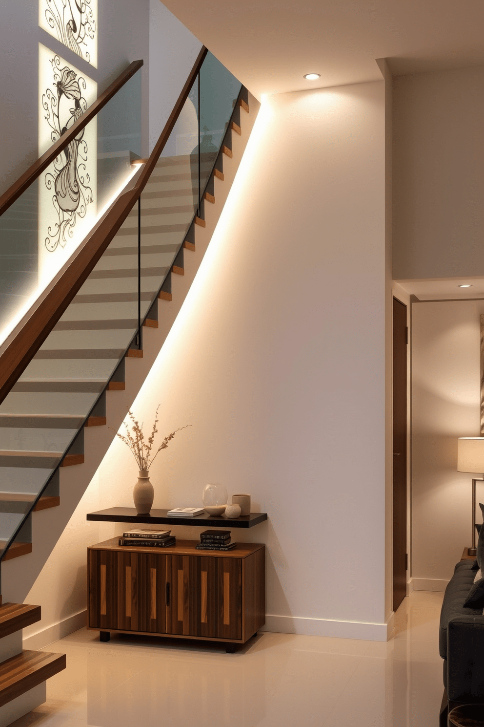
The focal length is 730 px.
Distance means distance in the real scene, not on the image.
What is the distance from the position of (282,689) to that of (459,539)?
2.57 meters

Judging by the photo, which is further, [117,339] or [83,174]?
[83,174]

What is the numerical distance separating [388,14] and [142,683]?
160 inches

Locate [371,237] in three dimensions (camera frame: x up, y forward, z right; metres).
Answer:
(0.87, 5.05, 0.90)

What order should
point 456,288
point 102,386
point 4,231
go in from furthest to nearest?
point 456,288
point 4,231
point 102,386

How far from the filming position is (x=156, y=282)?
4.68 m

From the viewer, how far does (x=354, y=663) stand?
4441mm

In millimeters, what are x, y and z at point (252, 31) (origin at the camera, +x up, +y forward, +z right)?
(1964, 4309, 65)

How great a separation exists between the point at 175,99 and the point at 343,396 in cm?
412

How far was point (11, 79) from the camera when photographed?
5285 millimetres

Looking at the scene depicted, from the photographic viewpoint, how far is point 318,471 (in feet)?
16.7

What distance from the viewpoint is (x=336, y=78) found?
5.09 m

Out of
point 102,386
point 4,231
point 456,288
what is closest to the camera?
point 102,386

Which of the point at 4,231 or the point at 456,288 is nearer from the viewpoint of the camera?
the point at 4,231

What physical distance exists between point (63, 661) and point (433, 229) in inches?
146

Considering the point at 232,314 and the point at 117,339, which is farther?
the point at 232,314

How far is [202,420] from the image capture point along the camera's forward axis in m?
5.39

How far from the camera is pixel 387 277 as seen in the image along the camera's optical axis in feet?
16.8

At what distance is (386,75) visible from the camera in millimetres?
5145

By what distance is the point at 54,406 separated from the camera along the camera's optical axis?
367cm

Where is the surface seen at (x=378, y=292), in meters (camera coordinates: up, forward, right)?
(0.49, 5.01, 0.94)

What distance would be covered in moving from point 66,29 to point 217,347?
3.12m

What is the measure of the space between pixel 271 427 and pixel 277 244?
1328 mm
